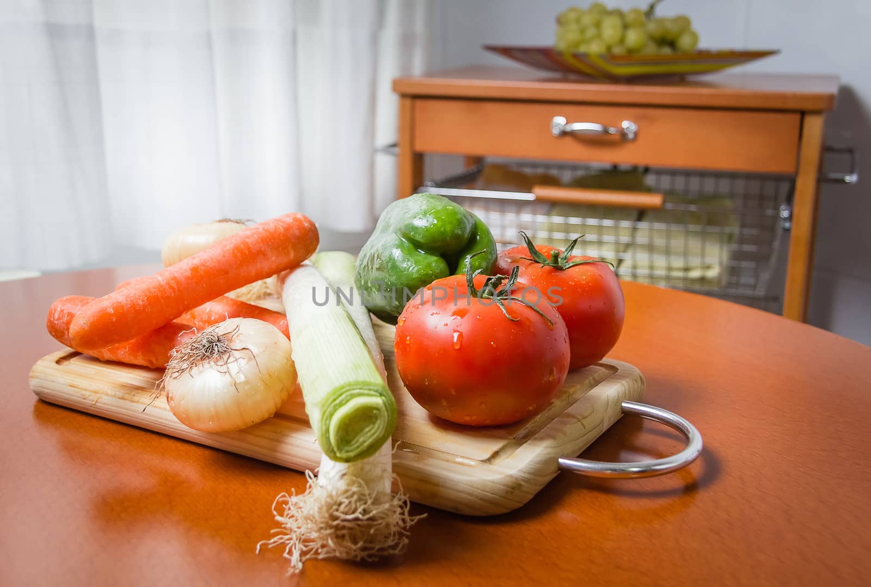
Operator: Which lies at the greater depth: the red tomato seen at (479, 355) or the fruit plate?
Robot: The fruit plate is further away.
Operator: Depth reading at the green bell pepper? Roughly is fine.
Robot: Its depth is about 0.68 m.
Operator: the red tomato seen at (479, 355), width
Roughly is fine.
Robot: Around 0.08 m across.
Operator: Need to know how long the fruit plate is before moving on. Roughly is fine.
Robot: Around 0.32 m, longest side.
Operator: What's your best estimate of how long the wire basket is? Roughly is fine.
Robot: 0.41 m.
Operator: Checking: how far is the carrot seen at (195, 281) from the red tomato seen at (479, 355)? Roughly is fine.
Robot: Around 0.20 m.
